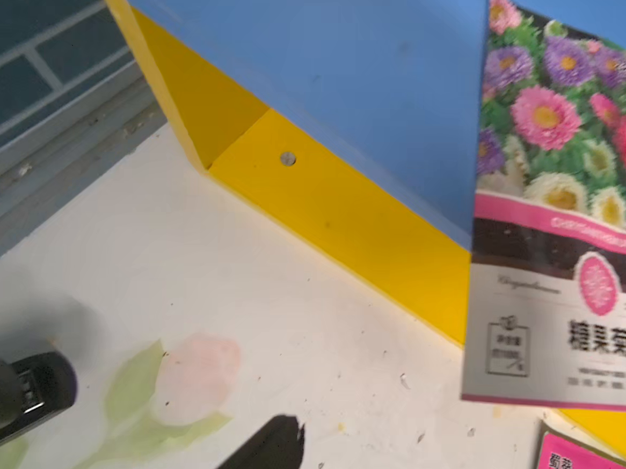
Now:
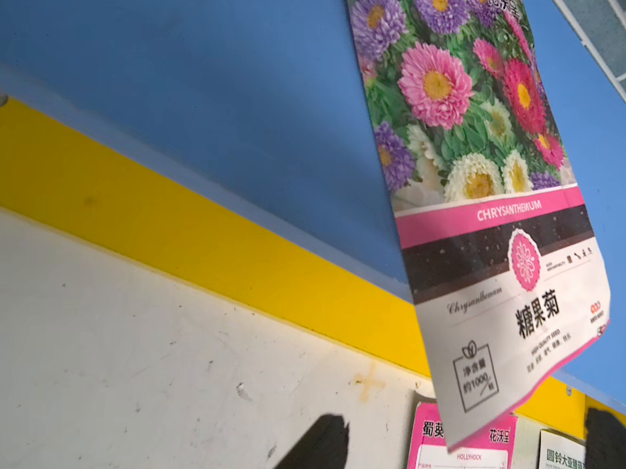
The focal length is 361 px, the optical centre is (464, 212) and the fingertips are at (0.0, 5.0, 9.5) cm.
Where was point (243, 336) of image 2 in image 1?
[408, 337]
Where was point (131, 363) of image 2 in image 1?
[338, 340]
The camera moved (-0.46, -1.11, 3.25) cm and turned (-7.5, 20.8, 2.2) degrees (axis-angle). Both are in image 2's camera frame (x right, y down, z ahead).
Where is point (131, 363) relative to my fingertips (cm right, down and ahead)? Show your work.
Match in image 1: (338, 340)
Lens distortion: small
Corrected for the turn = (338, 340) rotated by (7.5, -20.8, -2.2) degrees = (177, 319)
Disparity in x = 177 − 131 = 46 px
Pixels from centre = 177 − 464 = -287 px
Depth = (focal length × move right − pixels from centre × move ahead) ÷ disparity = (361 × (-0.46) − (-287) × 3.25) ÷ 46 = (-166.06 − (-932.75)) ÷ 46 = 766.69 ÷ 46 = 16.7 cm
Right of the camera ≈ -15.4 cm
Down from the camera ≈ 6.5 cm
Offset = (right, down, depth) − fingertips = (-15.4, 6.5, 16.7) − (0.0, 5.0, 9.5) = (-15.4, 1.5, 7.2) cm
Between the fingers? no
